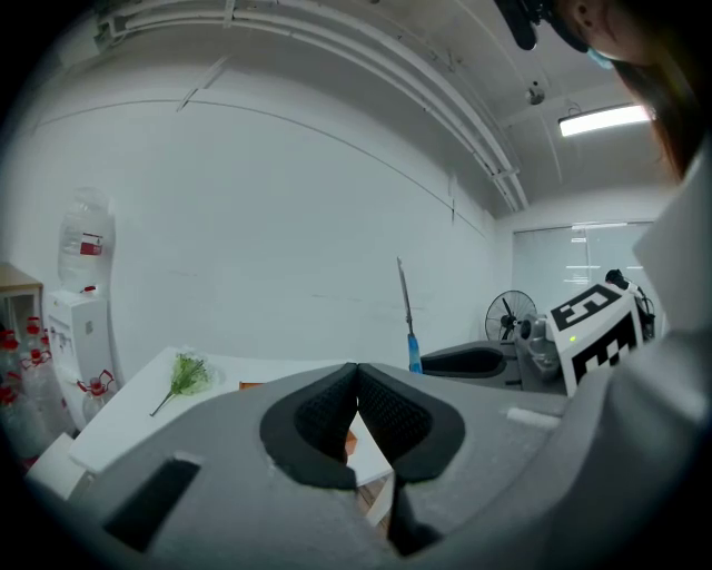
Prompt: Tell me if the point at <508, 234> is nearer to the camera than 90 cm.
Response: no

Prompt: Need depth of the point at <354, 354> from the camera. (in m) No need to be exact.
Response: approximately 1.07 m

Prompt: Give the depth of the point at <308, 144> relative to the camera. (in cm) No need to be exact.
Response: approximately 88 cm

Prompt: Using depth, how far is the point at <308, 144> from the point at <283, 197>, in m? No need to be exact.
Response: approximately 0.43 m

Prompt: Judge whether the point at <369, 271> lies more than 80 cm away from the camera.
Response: yes

